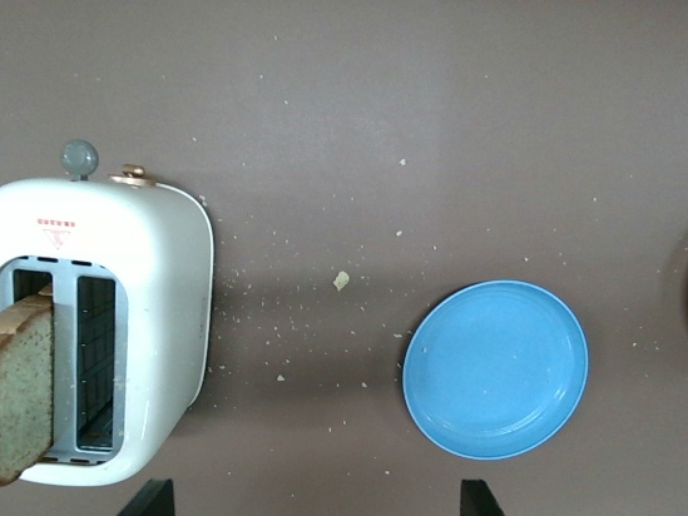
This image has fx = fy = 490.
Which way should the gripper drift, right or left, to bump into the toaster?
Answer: left
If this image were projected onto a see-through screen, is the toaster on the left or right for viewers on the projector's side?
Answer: left
